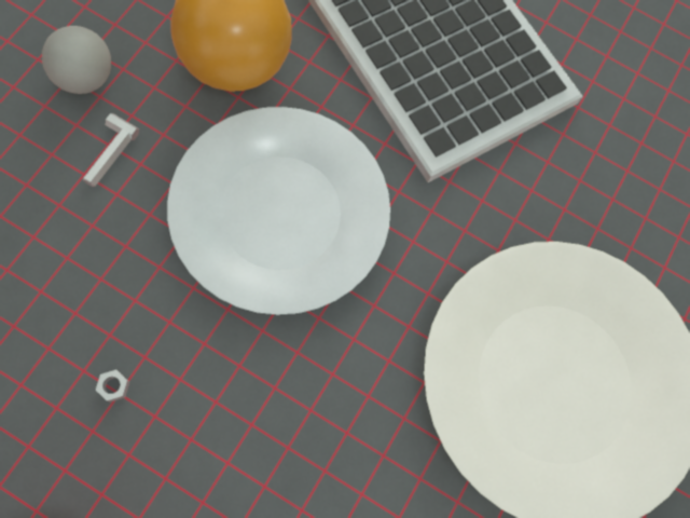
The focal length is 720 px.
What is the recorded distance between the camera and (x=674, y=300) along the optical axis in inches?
19.01

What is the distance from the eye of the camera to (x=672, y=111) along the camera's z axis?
52.8 centimetres

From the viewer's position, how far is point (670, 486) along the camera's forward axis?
0.423m

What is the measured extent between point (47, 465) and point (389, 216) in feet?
0.834

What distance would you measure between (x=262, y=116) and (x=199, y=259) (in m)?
0.107

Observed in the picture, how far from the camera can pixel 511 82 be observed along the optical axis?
0.503 metres

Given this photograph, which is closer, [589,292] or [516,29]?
[589,292]

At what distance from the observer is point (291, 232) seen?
469 millimetres

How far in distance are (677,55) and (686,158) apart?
8.5cm

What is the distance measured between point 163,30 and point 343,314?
240mm

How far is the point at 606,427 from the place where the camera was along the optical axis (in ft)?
1.472

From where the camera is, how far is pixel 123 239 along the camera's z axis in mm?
461

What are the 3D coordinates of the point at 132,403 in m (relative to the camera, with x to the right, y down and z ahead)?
(-0.128, 0.086, 0.431)

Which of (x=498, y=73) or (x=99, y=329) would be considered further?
(x=498, y=73)

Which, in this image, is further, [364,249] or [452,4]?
[452,4]

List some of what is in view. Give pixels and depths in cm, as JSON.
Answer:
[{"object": "nut", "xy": [105, 380], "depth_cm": 42.7}, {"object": "hex key", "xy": [112, 148], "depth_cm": 47.0}, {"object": "plate", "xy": [278, 210], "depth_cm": 47.2}, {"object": "ball", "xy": [77, 59], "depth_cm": 45.3}]

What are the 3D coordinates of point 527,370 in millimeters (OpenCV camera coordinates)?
(116, 71, 455)

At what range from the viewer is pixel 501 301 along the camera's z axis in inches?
18.20
